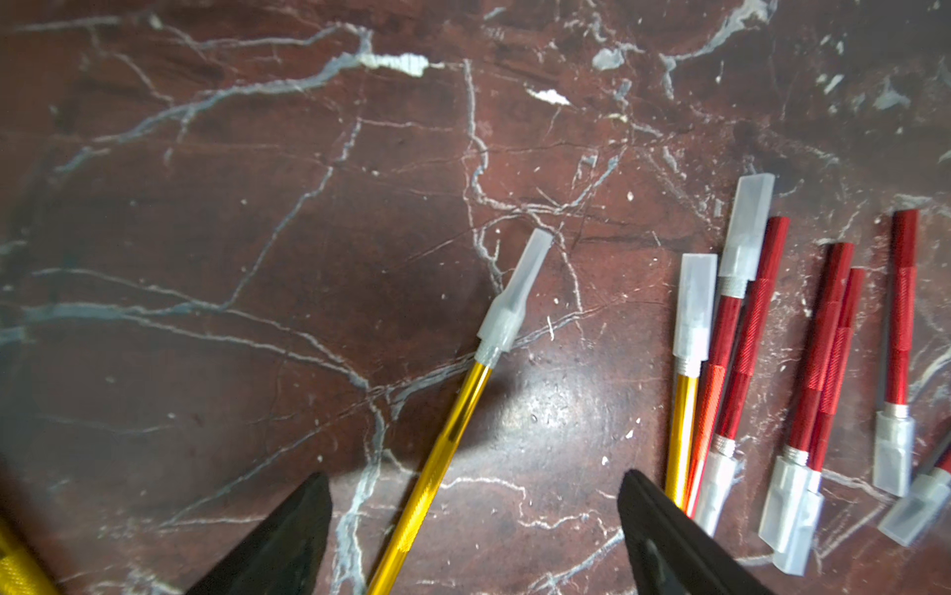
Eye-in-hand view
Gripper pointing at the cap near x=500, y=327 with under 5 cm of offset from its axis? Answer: Yep
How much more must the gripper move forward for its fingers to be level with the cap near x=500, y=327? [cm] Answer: 4.0 cm
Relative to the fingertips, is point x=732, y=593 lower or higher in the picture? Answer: Lower
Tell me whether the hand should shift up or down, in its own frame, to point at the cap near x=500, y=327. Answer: Up
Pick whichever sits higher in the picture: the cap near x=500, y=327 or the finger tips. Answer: The cap near x=500, y=327
